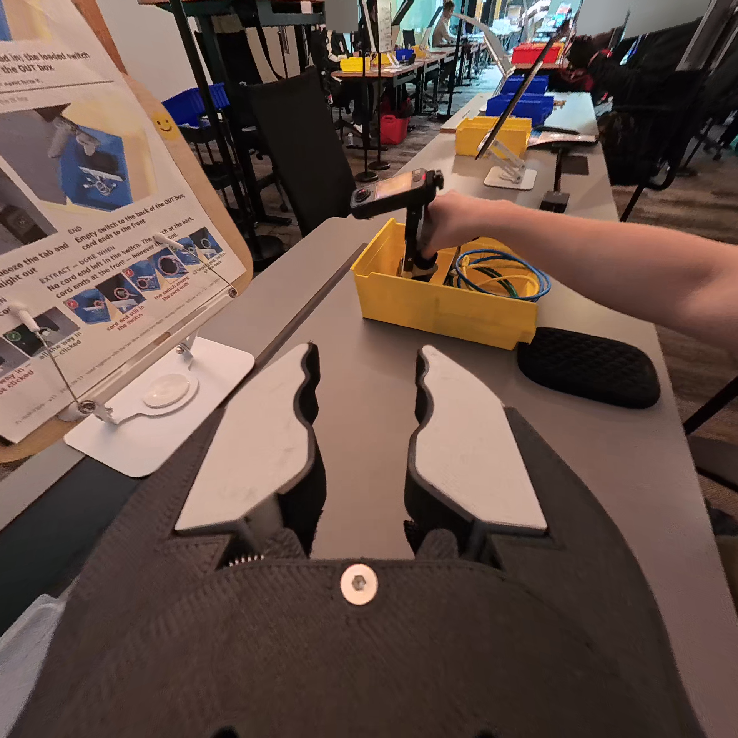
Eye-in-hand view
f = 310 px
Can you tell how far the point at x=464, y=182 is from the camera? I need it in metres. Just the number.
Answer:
1.142
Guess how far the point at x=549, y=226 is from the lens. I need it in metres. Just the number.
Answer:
0.382
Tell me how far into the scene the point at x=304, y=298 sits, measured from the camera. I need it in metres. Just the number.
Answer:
0.618
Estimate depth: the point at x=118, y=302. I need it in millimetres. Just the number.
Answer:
300
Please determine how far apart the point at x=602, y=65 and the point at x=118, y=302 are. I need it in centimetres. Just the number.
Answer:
228.3
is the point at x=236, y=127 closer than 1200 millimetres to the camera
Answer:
No.
